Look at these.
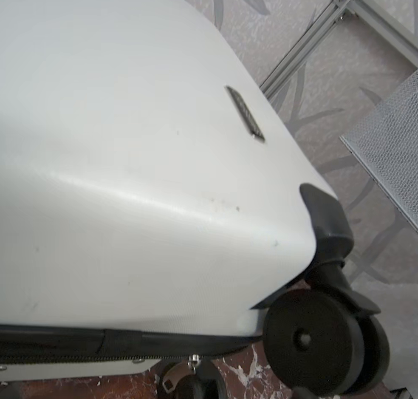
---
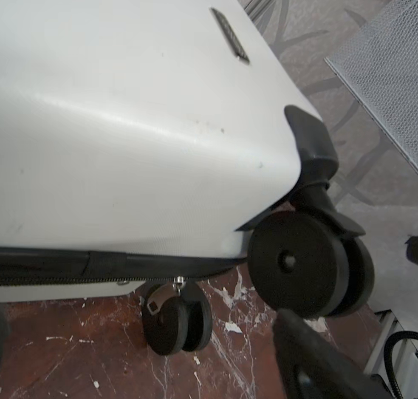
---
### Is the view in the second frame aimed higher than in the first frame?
no

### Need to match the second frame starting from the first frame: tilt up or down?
down

